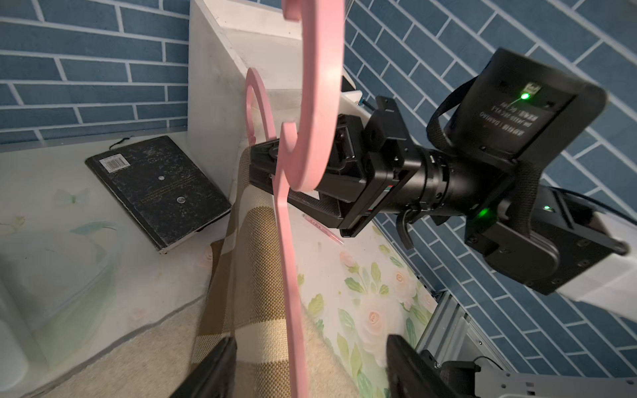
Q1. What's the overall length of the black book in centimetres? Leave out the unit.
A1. 21.9

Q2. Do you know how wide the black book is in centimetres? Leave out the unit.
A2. 15.1

